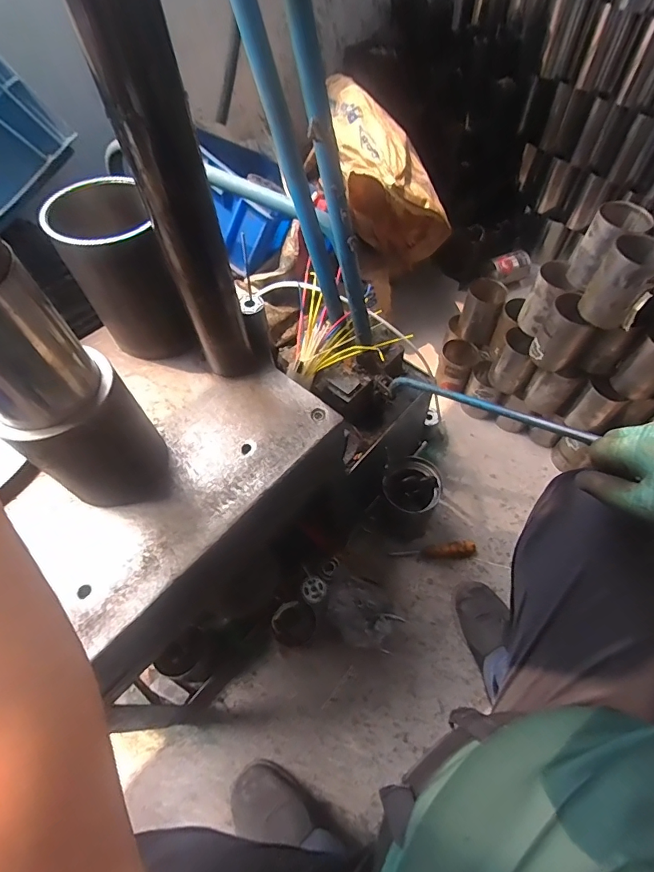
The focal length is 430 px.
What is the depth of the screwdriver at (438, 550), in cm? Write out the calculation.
Opposite edges: (390, 556), (476, 547)
Actual size across the view ≈ 18.5 cm
Size in the image = √((476 − 390)² + (556 − 547)²) = 86 px
Distance from the camera = focal length × actual size / size in the image = 430 × 18.5 / 86 = 92.5 cm
